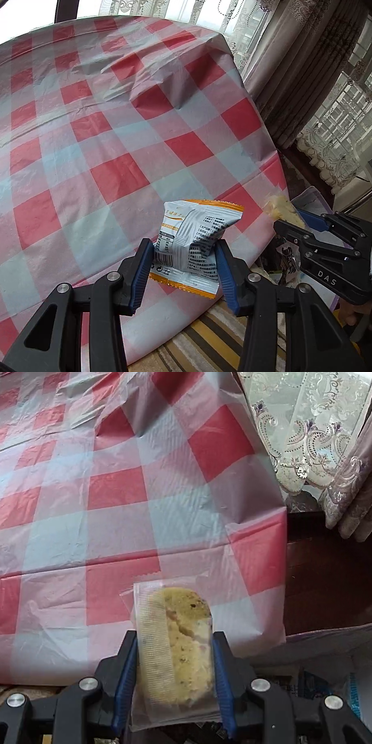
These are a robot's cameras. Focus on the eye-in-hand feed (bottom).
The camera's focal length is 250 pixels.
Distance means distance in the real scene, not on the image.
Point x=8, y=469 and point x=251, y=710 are 14.2 inches apart.
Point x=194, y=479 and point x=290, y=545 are 38.1 inches apart.
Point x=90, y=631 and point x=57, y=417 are 14.1 inches apart.
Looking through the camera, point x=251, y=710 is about 2.6 inches away.
